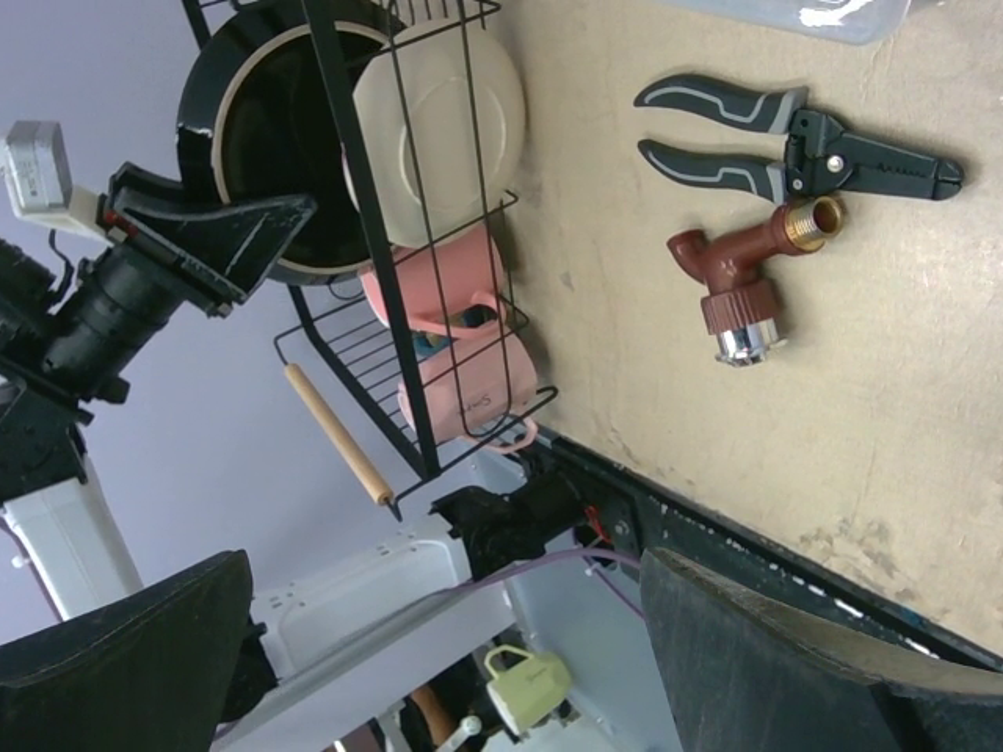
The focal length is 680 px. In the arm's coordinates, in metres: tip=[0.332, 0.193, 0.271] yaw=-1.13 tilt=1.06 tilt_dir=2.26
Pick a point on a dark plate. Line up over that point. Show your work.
Dark plate: at (256, 132)
Spot straight below the gripper: right of the picture
Error right in the picture ≈ -0.354 m
Error up in the picture ≈ -0.126 m
Picture right, in the arm's axes = (cos(yaw), sin(yaw)) = (cos(-1.13), sin(-1.13)) = (0.427, -0.904)
Picture up, in the arm's axes = (-sin(yaw), cos(yaw)) = (0.904, 0.427)
Move = error right · picture right + error up · picture up = -0.354 · (0.427, -0.904) + (-0.126) · (0.904, 0.427) = (-0.265, 0.266) m
Goal = tip + move = (0.332, 0.193) + (-0.265, 0.266) = (0.067, 0.459) m
Length of the move = √((-0.265)² + 0.266²) = 0.375 m
Already lined up (within 0.02 m)? 0.375 ≥ 0.02, so no
